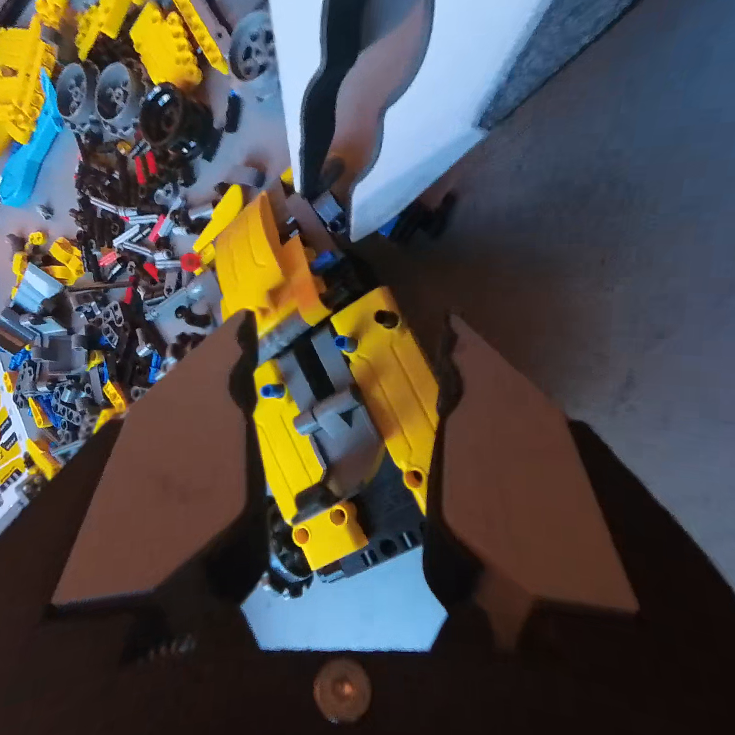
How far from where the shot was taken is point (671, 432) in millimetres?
147

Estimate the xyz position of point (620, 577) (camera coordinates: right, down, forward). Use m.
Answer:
(0.034, 0.029, 0.067)

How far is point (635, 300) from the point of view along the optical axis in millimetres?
151

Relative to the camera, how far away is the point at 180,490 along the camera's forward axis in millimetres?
76

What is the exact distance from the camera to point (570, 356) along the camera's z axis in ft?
0.52

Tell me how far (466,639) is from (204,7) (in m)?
0.28

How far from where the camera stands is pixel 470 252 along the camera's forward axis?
174 millimetres

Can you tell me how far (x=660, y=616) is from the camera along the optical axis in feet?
0.20

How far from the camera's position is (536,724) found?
49 millimetres

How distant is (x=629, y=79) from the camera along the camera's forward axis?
0.15 meters

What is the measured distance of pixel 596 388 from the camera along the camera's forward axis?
0.512 ft

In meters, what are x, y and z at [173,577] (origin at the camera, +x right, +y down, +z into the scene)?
(-0.027, 0.029, 0.064)

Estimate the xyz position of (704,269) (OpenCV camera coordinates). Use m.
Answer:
(0.099, -0.029, 0.143)

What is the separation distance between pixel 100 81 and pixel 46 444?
21.8 centimetres
